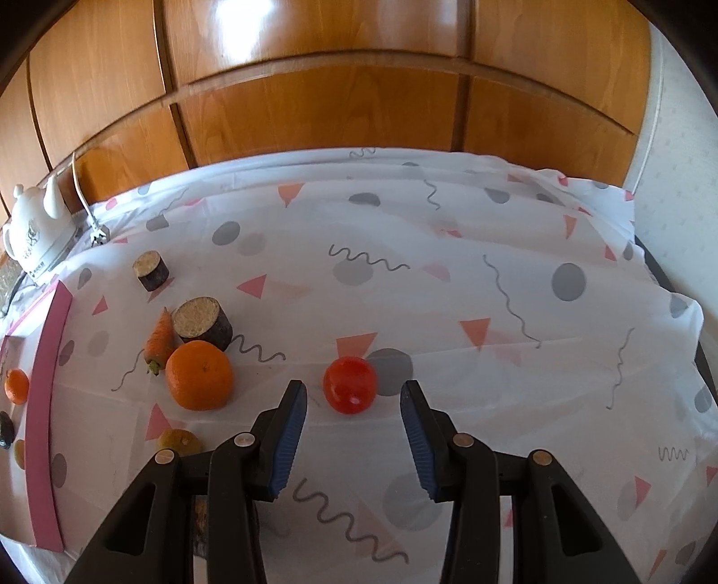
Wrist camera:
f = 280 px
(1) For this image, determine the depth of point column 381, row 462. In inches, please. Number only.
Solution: 5.0
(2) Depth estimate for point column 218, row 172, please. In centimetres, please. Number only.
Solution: 31.3
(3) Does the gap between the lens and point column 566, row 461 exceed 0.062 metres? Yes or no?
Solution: yes
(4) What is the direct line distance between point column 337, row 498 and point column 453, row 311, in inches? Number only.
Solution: 5.6
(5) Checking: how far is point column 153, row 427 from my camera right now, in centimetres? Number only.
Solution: 13.3
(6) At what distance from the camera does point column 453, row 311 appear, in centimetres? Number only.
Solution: 18.7
